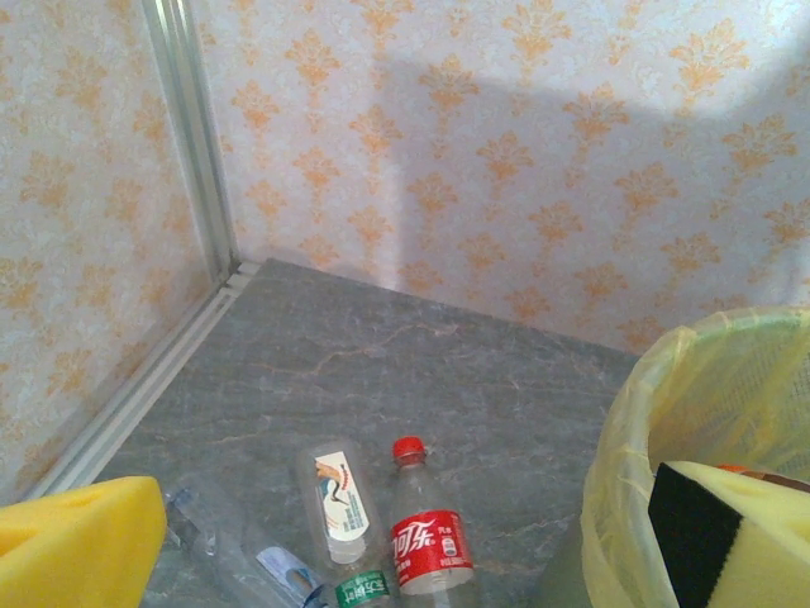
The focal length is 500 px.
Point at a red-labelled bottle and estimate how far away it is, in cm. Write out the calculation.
Location: (432, 551)
Edges: (393, 530), (460, 518)
Apparent size = √((460 - 393)² + (530 - 518)²) = 68 px
True size ≈ 5.7 cm
Distance = focal length · true size / apparent size = 500 · 5.7 / 68 = 41.9 cm
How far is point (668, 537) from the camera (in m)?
0.087
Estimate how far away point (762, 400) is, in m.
0.321
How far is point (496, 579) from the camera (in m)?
0.432
